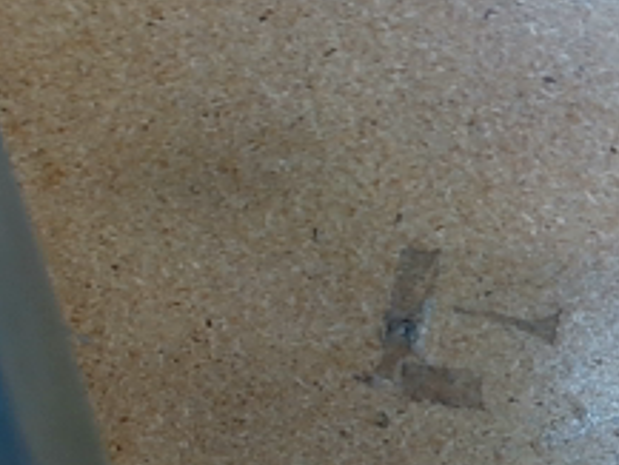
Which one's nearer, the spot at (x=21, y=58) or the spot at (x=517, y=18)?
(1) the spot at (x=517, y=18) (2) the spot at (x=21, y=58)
1
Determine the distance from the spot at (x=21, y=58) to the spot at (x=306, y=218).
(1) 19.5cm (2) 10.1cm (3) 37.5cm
2
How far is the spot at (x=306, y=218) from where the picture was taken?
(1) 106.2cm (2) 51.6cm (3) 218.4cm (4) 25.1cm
4
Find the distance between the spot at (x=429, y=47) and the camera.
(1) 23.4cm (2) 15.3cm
1
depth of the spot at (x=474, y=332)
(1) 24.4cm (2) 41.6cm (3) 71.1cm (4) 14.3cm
1
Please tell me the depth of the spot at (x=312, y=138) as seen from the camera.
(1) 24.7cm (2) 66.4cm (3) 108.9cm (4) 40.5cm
1
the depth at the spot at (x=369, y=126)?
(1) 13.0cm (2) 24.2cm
2
